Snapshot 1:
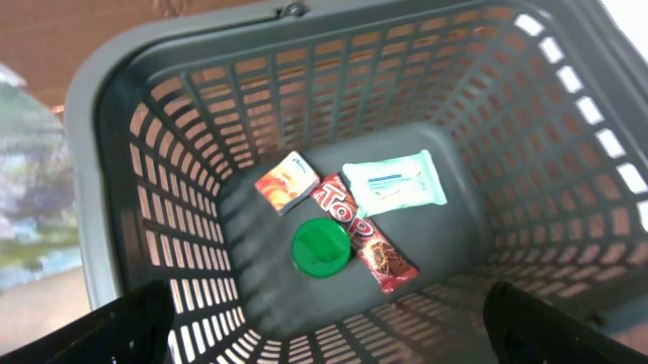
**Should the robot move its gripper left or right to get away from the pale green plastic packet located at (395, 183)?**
left

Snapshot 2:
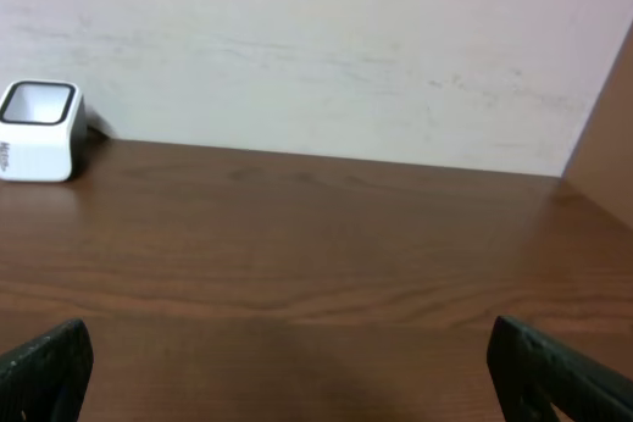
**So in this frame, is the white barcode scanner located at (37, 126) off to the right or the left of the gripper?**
left

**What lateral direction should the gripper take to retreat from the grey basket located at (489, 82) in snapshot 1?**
left

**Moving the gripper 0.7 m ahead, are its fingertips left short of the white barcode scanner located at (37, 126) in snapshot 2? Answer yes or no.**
no

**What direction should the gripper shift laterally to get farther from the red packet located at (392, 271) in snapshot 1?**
left

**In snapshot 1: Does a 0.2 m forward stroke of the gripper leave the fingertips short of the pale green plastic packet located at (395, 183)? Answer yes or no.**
yes

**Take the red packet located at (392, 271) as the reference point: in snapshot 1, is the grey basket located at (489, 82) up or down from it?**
up

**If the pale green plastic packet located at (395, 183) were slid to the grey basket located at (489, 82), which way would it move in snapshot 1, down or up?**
up

